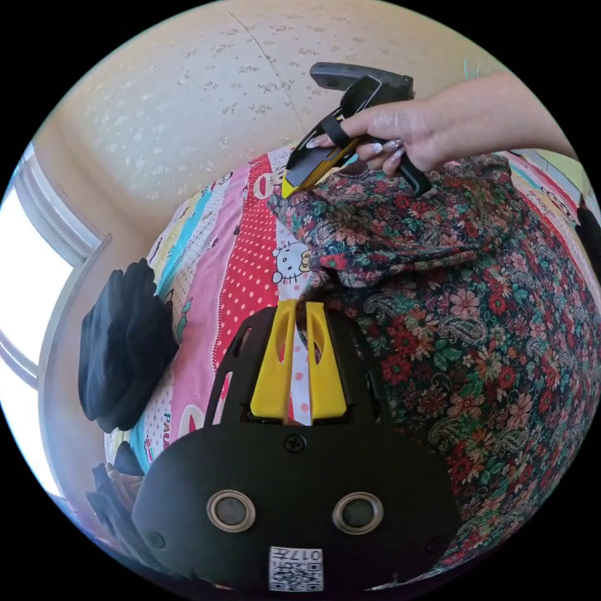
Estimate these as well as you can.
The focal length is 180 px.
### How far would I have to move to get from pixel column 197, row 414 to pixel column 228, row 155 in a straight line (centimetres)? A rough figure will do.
120 centimetres

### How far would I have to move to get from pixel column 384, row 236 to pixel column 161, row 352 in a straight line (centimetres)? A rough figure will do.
43 centimetres

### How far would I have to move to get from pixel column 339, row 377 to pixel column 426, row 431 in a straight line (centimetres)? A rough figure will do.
13 centimetres

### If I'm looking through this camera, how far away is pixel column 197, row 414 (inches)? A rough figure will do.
8 inches

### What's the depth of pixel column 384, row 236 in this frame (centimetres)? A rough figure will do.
22 centimetres

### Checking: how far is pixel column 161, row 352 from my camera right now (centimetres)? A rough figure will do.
26 centimetres

